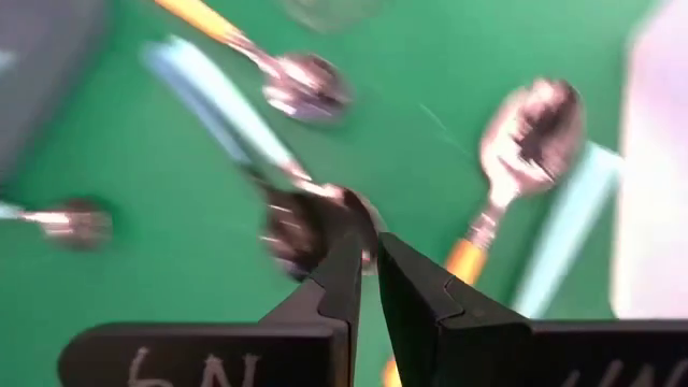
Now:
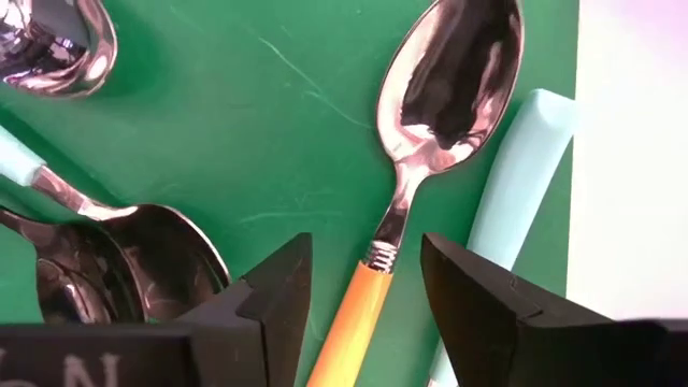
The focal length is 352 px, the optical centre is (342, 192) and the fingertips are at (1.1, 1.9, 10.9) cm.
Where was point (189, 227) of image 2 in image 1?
[363, 206]
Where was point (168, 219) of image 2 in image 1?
[352, 199]
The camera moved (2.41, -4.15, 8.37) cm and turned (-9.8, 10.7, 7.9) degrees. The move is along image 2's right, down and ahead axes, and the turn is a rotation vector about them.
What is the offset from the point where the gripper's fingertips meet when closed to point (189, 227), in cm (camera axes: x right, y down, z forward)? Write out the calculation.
In image 1: (363, 206)
Lens distortion: small
Corrected for the turn = (363, 206) rotated by (9.8, -10.7, -7.9) degrees = (294, 147)
Parallax in x = 294 − 189 = 105 px
Pixels from centre = 294 − 342 = -48 px
Depth = (focal length × move right − pixels from centre × move ahead) / parallax = (352 × 2.41 − (-48) × 8.37) / 105 = (848.32 − (-401.76)) / 105 = 1250.08 / 105 = 11.9 cm
Right of the camera = (x − centre x) × depth / focal length = (189 − 342) × 11.9 / 352 = -5.2 cm
Down from the camera = (y − centre y) × depth / focal length = (227 − 192) × 11.9 / 352 = 1.2 cm
Offset = (right, down, depth) − fingertips = (-5.2, 1.2, 11.9) − (1.1, 1.9, 10.9) = (-6.3, -0.7, 1.0) cm
Between the fingers? no
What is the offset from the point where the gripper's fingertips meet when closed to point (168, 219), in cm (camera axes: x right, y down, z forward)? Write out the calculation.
In image 1: (352, 199)
Lens distortion: small
Corrected for the turn = (352, 199) rotated by (9.8, -10.7, -7.9) degrees = (282, 141)
Parallax in x = 282 − 168 = 114 px
Pixels from centre = 282 − 342 = -60 px
Depth = (focal length × move right − pixels from centre × move ahead) / parallax = (352 × 2.41 − (-60) × 8.37) / 114 = (848.32 − (-502.2)) / 114 = 1350.52 / 114 = 11.8 cm
Right of the camera = (x − centre x) × depth / focal length = (168 − 342) × 11.8 / 352 = -5.8 cm
Down from the camera = (y − centre y) × depth / focal length = (219 − 192) × 11.8 / 352 = 0.9 cm
Offset = (right, down, depth) − fingertips = (-5.8, 0.9, 11.8) − (1.1, 1.9, 10.9) = (-6.9, -1.0, 0.9) cm
Between the fingers? no
